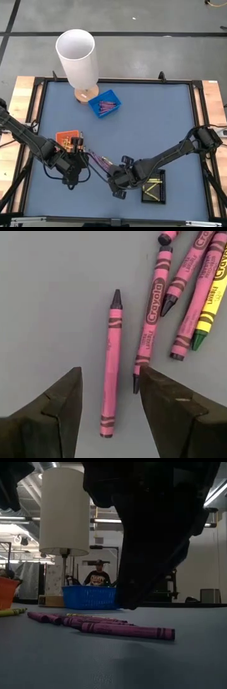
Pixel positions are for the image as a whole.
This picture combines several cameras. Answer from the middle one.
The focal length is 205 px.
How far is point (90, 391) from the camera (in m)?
0.13
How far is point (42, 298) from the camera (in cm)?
12.9
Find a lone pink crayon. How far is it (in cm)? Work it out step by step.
Location: (110, 363)
Edge pixels: (106, 437), (118, 289)
Apparent size = √((118 − 106)² + (437 − 289)²) = 148 px
Actual size ≈ 8.9 cm
Depth = focal length × actual size ÷ apparent size = 205 × 8.9 ÷ 148 = 12.3 cm
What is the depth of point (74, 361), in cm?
12.8
